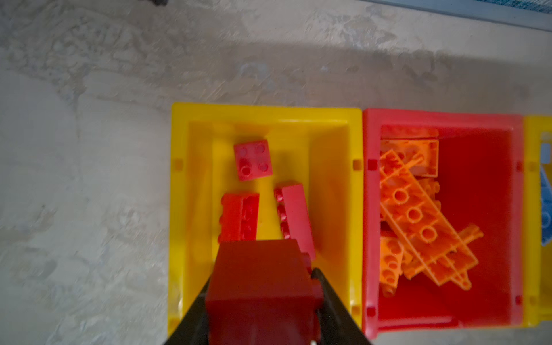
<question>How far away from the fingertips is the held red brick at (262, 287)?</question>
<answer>0.025 m</answer>
